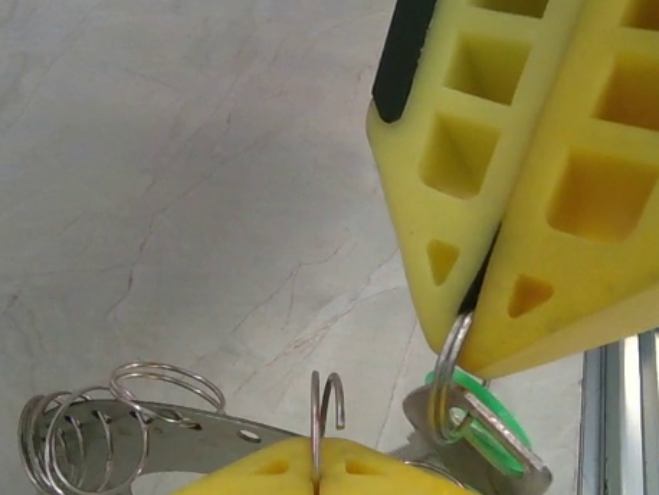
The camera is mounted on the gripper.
the surface at <370, 245> camera range: 32.8 cm
the surface at <111, 137> ↔ the surface at <52, 171> distance: 4.3 cm
measured distance the surface at <261, 72> to the surface at <370, 245>: 16.9 cm
the surface at <261, 72> distance from lens: 41.2 cm
extra depth of the surface at <112, 41> over the surface at <52, 171>: 8.6 cm
deeper object, the surface at <275, 91> vs the surface at <111, 137>: the surface at <275, 91>
the surface at <87, 52> camera distance: 39.2 cm
d(the surface at <112, 41>, the surface at <275, 91>): 12.5 cm
